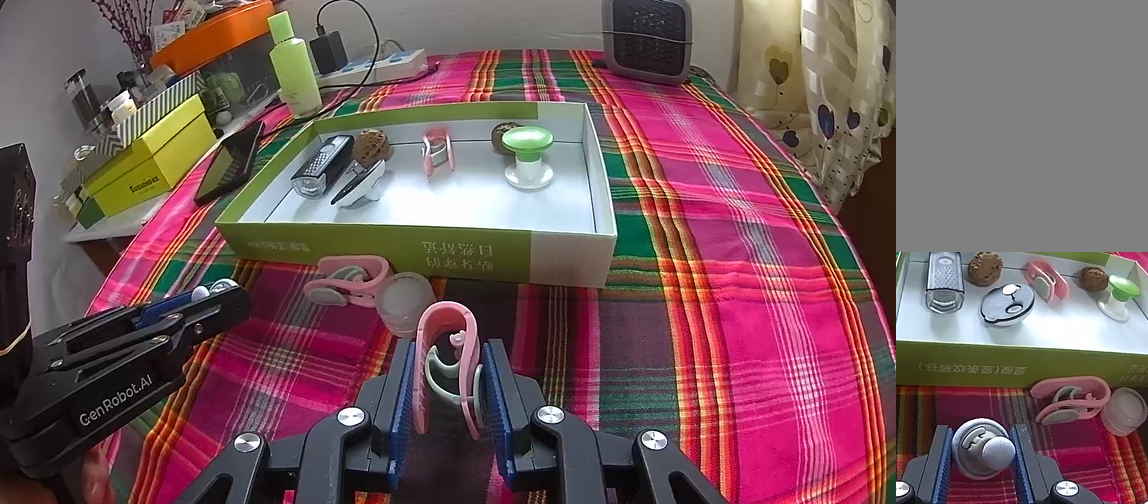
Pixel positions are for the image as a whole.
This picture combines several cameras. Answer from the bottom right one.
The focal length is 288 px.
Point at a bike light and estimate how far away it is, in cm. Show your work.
Pixel: (944, 279)
Edge pixels: (926, 281), (962, 281)
Apparent size = 962 − 926 = 36 px
True size ≈ 2.6 cm
Depth = focal length × true size / apparent size = 288 × 2.6 / 36 = 20.8 cm
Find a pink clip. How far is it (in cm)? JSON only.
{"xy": [1046, 280], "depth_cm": 23.7}
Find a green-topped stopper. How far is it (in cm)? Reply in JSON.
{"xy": [1119, 298], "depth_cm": 23.4}
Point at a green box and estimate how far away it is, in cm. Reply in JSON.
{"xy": [1027, 366], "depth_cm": 15.7}
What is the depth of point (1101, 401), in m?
0.156
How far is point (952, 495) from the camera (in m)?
0.127
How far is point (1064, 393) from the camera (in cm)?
16.8
